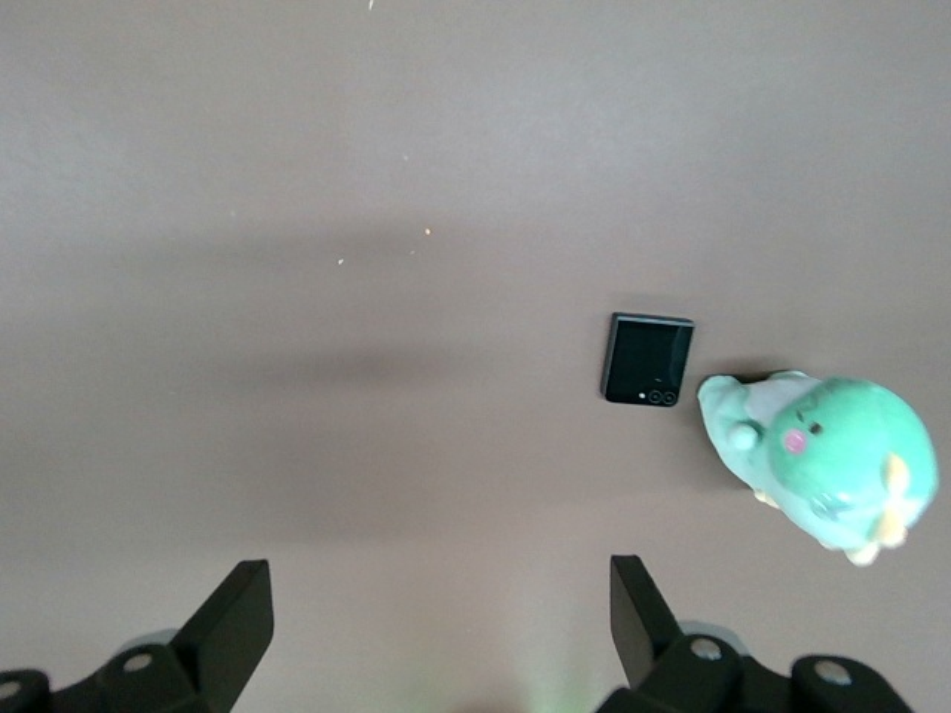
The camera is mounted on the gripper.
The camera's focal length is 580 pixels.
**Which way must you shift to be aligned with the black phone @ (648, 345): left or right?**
right

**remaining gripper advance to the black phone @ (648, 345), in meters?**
0.360 m

